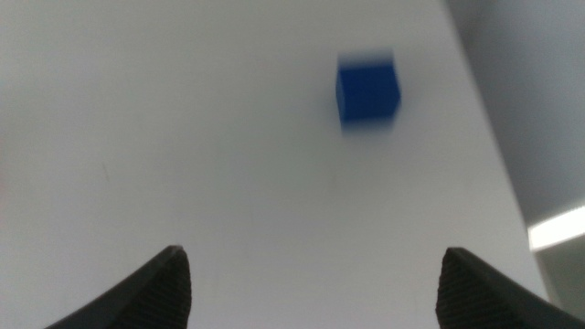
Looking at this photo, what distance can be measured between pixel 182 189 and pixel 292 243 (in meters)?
0.116

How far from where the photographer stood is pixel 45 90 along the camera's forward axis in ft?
1.440

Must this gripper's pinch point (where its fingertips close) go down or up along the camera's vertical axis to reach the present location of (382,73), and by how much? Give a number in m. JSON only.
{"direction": "up", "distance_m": 0.111}

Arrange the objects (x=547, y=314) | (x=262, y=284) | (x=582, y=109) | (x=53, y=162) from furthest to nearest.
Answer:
(x=582, y=109) → (x=53, y=162) → (x=262, y=284) → (x=547, y=314)

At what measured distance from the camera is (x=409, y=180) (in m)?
0.379

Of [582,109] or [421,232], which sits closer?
[421,232]

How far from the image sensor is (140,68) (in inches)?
17.46

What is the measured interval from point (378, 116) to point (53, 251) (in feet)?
1.065

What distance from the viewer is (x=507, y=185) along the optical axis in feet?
1.207

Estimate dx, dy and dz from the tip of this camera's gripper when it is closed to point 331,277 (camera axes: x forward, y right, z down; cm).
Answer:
(23.5, 2.6, 6.6)

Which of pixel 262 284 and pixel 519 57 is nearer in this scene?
pixel 262 284

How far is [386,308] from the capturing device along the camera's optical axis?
34.0cm

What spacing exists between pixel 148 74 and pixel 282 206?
8.11 inches

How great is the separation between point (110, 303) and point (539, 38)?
57.8 centimetres

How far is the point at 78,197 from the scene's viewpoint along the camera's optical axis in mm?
393

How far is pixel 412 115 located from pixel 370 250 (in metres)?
0.140

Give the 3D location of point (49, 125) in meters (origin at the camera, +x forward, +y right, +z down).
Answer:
(0.423, -0.247, -0.039)

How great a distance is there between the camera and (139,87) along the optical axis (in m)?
0.435

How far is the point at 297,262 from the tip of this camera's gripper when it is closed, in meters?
0.249

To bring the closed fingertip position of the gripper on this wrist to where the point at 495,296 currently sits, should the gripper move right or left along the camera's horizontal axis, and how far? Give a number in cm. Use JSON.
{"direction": "right", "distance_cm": 3.7}

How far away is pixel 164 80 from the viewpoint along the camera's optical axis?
43.6cm

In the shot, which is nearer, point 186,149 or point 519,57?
point 186,149

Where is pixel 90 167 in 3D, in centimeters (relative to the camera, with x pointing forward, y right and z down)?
(40.3, -19.6, 0.4)

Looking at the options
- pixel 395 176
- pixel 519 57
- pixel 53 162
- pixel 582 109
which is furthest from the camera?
pixel 519 57

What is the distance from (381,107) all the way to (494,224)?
0.462 ft

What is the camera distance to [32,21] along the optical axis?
1.555ft

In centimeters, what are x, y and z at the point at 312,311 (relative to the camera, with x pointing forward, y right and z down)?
(34.4, 1.6, 12.3)
